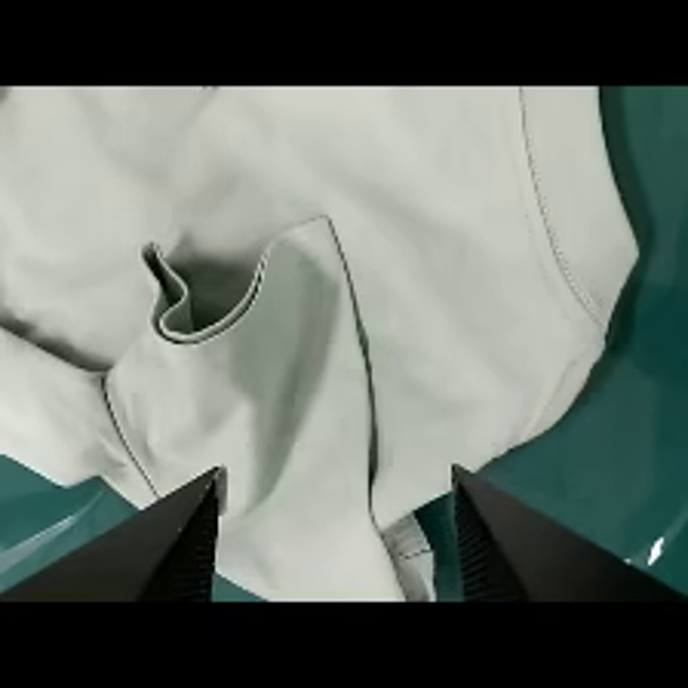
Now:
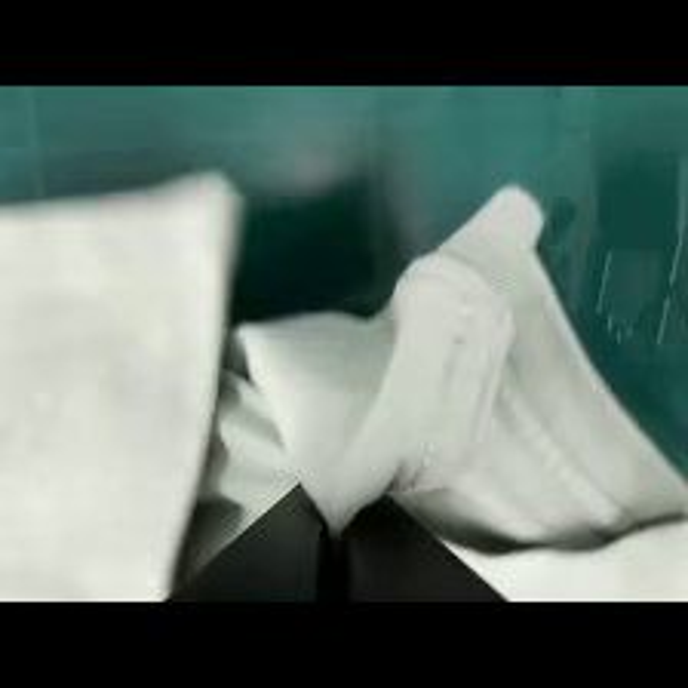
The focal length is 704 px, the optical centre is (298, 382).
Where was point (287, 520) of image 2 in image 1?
on the gripper
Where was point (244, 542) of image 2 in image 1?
on the gripper
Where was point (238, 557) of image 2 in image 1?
on the gripper
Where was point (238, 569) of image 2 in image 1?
on the gripper
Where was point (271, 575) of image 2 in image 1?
on the gripper
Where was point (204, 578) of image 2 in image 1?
on the gripper
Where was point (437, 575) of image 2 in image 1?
on the gripper
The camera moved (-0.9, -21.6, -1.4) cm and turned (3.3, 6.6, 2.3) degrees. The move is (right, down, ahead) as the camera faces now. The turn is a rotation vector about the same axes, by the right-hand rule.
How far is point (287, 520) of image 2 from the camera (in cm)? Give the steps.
Same point in image 1: it moves with the camera, so can't triangulate
Estimated depth ~ 13.4 cm
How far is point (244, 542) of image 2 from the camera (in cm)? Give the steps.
Same point in image 1: it moves with the camera, so can't triangulate
Estimated depth ~ 12.3 cm
